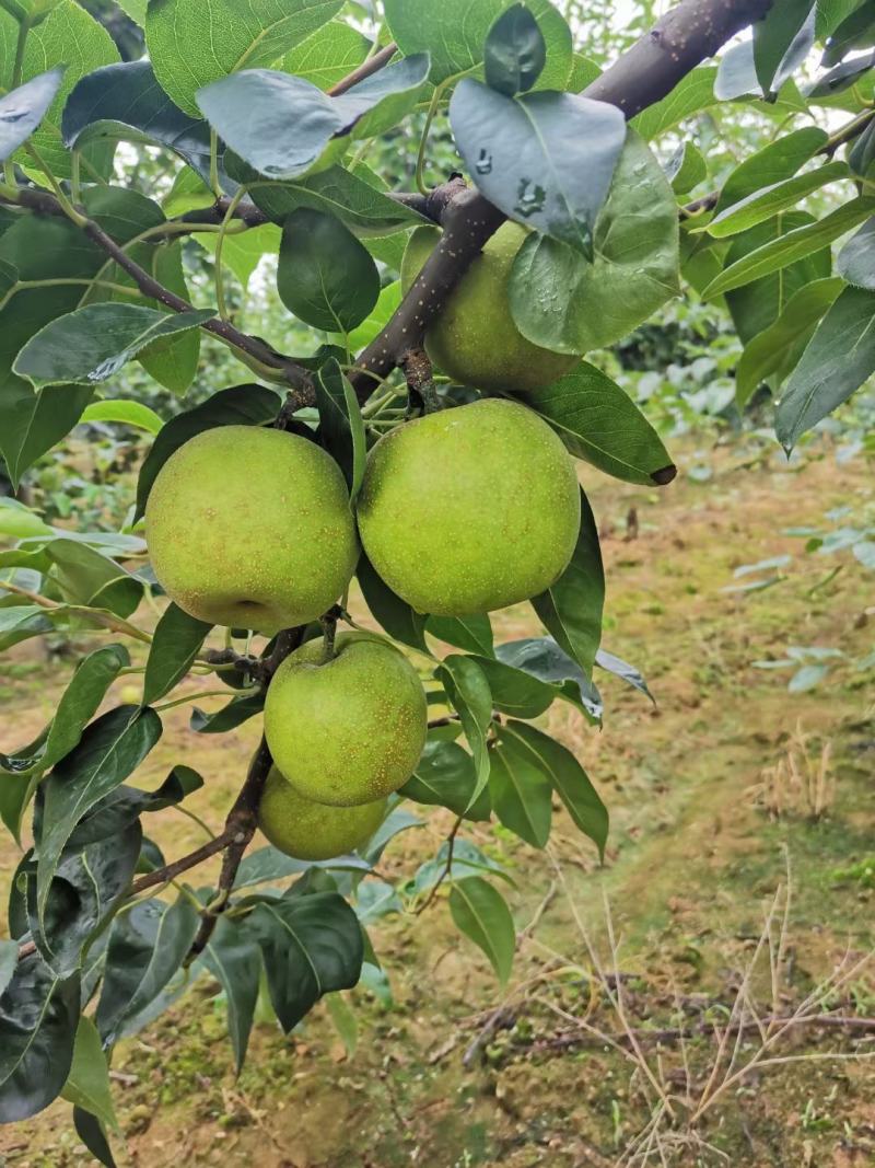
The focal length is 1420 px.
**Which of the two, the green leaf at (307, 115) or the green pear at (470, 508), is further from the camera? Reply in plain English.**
Depth comparison of the green leaf at (307, 115) and the green pear at (470, 508): the farther is the green pear.

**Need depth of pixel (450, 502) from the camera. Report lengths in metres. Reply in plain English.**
The range from the camera to pixel (450, 502) is 0.563 metres.

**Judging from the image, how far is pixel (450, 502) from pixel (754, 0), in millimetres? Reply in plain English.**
As the crow flies, pixel (450, 502) to pixel (754, 0) is 226 millimetres.

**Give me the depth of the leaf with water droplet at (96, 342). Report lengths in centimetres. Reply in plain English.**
The z-distance from the camera to the leaf with water droplet at (96, 342) is 52.4 centimetres.

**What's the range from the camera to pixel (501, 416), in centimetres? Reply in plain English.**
Pixel (501, 416) appears at a camera distance of 57.6 centimetres.

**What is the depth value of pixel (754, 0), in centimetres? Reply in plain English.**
Relative to the camera, pixel (754, 0) sits at a depth of 54.7 centimetres.

